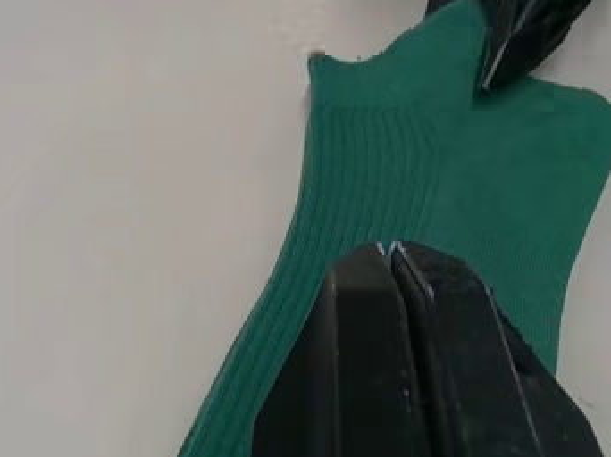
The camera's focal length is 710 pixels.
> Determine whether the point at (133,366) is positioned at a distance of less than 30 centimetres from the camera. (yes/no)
yes
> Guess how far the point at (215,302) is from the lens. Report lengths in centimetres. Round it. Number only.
20
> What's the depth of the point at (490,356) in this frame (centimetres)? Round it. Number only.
7
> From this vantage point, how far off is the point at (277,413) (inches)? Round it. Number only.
3
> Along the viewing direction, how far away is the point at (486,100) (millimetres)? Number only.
220
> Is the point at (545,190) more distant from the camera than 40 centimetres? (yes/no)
no
